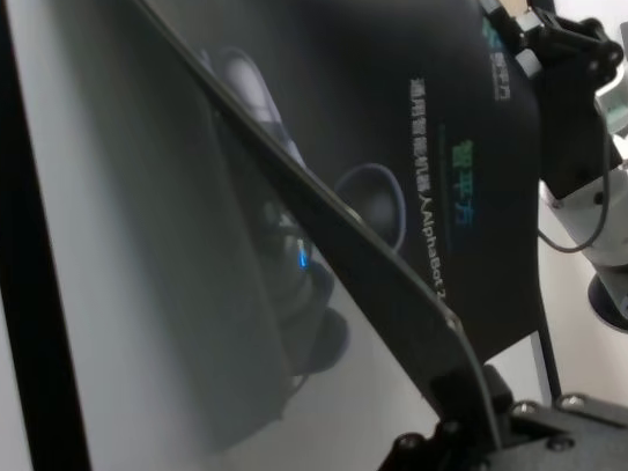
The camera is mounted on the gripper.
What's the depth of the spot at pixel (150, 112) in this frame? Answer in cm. about 20.1 centimetres
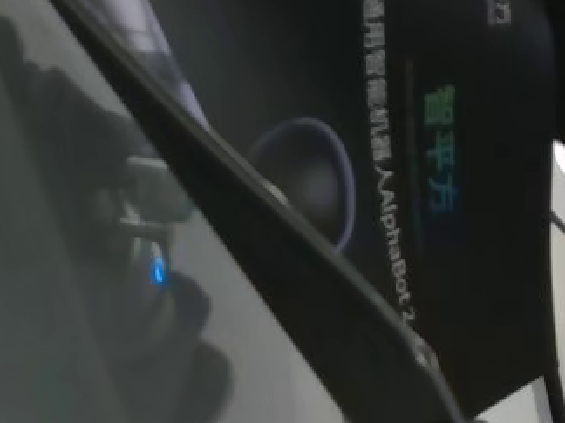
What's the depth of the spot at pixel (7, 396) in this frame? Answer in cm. about 21.4 centimetres
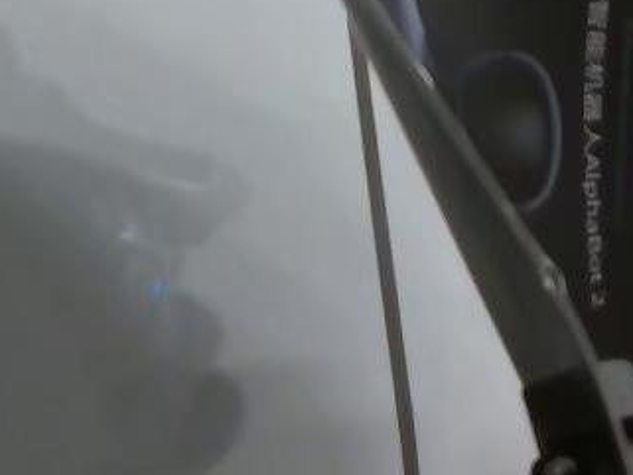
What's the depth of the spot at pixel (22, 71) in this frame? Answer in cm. about 26.7 centimetres
